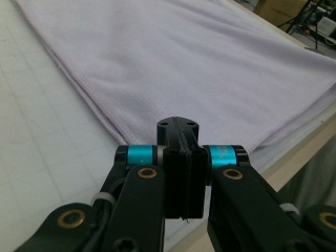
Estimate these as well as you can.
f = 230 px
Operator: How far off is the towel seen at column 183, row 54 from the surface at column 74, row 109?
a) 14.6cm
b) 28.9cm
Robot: a)
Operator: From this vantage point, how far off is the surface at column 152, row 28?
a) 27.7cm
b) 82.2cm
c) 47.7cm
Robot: a)
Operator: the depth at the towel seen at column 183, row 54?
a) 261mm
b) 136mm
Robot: a)
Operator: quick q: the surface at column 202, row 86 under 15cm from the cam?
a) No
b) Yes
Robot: a)
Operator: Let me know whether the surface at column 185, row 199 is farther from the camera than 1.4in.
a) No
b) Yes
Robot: b)
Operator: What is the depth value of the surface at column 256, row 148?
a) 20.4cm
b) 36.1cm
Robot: a)
